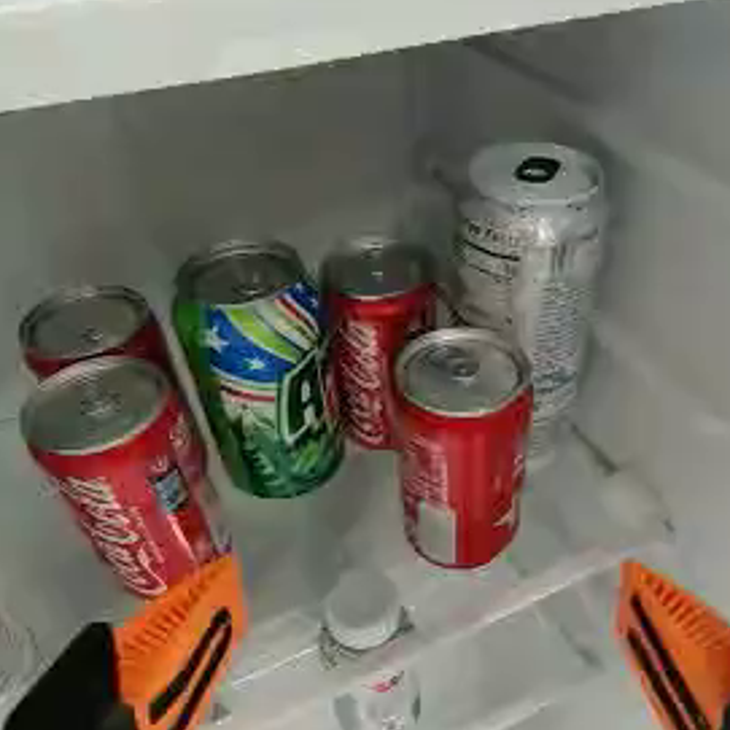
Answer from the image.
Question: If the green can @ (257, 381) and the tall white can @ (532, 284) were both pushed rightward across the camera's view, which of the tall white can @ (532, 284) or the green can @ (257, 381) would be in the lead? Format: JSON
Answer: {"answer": "the tall white can"}

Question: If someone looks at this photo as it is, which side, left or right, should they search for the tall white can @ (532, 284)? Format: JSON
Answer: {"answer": "right"}

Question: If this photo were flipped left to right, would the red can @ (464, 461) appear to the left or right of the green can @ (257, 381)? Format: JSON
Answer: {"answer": "left"}

